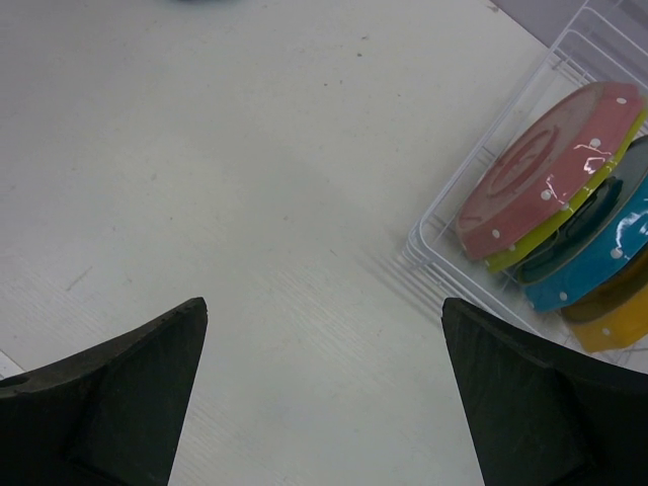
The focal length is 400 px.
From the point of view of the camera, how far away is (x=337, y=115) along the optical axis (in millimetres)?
467

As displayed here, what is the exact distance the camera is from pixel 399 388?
0.408m

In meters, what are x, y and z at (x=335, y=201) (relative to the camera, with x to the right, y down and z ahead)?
(0.007, -0.049, 0.442)

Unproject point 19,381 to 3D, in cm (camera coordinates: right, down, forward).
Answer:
(-6.0, 2.6, 7.7)

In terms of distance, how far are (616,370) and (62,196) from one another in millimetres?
458

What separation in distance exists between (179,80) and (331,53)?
18.3 cm

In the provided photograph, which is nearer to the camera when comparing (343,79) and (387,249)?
(387,249)

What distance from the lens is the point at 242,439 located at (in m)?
0.373

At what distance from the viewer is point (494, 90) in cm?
51.2

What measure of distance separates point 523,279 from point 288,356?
0.243 meters

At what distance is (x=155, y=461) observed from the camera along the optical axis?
105mm

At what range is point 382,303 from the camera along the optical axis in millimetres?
425

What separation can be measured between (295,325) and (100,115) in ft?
0.992

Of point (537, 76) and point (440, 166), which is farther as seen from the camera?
point (537, 76)

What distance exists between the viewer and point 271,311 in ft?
1.325

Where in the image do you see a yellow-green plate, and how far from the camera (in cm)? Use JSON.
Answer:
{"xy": [537, 242], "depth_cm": 31.3}

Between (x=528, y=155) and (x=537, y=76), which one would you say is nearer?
(x=528, y=155)

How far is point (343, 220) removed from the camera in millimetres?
439
